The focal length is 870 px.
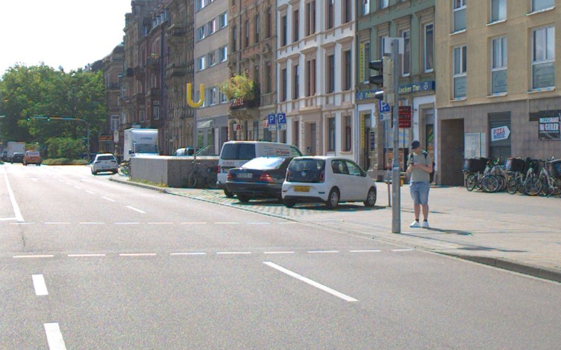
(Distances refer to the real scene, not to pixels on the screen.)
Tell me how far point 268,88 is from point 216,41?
16.3m

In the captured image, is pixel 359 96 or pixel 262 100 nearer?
pixel 359 96

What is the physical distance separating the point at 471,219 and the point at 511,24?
14111 millimetres

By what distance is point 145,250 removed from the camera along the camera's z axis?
1288 centimetres

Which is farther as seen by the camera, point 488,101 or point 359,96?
point 359,96

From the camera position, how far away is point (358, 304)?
886cm

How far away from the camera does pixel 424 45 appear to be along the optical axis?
132 feet

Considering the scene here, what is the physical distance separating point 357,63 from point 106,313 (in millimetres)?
40397

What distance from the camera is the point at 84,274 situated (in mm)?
10425

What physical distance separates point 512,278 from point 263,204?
51.5 feet

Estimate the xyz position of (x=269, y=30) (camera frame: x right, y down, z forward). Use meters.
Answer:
(-0.79, -10.10, 63.14)

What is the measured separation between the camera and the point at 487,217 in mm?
21594

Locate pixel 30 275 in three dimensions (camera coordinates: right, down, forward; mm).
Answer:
(-2954, 1131, 10392)

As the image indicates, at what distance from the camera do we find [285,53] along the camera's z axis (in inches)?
2344

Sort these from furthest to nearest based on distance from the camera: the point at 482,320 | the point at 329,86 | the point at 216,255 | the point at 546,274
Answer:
the point at 329,86 → the point at 216,255 → the point at 546,274 → the point at 482,320

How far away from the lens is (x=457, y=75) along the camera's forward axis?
36.9 meters

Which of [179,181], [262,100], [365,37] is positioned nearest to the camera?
[179,181]

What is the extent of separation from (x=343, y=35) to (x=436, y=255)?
123ft

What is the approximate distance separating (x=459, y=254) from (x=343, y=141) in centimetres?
3659

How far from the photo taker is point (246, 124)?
222 ft

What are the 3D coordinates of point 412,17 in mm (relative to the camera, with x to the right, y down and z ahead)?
(6301, -7142, 40871)

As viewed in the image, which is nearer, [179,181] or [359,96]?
[179,181]

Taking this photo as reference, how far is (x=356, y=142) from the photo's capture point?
47569 millimetres
